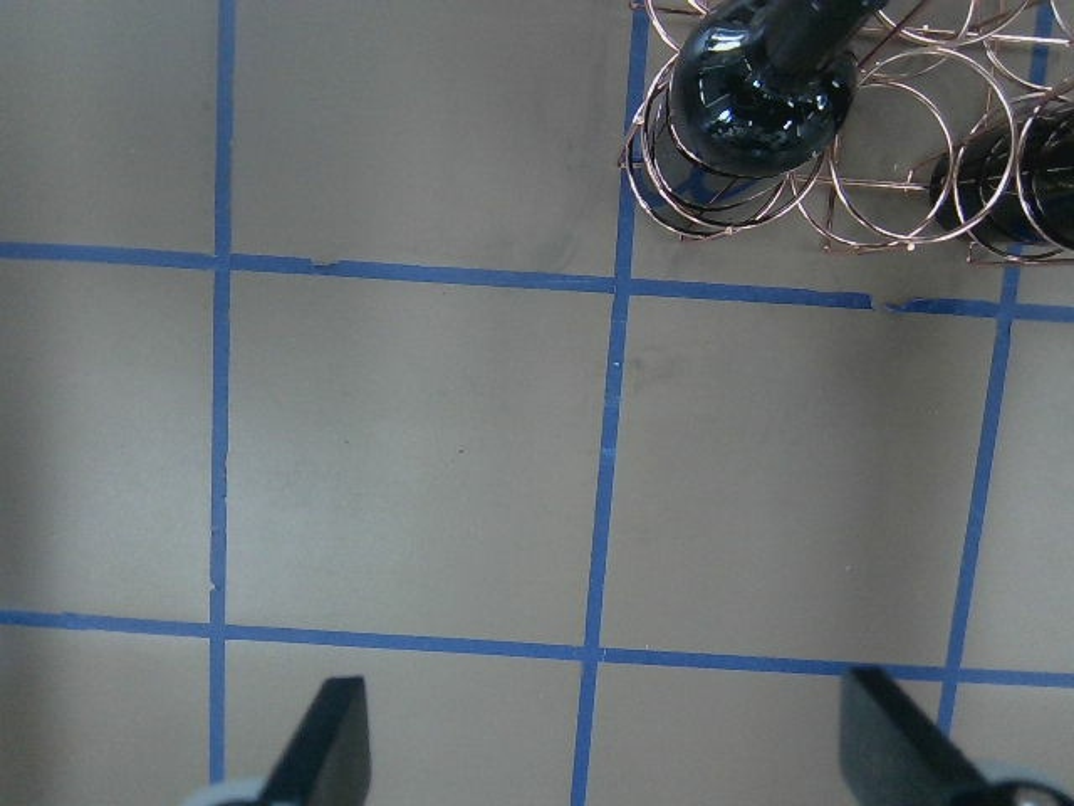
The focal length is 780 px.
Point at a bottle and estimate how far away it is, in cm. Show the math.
Position in the image: (766, 71)
Endpoints: (670, 88), (855, 88)
Span in the image = 855 - 670 = 185 px
Actual span ≈ 7.0 cm
Depth = focal length * actual span / span in the image = 780 * 7.0 / 185 = 29.5 cm
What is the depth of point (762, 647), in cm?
50.6
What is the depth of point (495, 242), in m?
0.470
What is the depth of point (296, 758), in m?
0.115
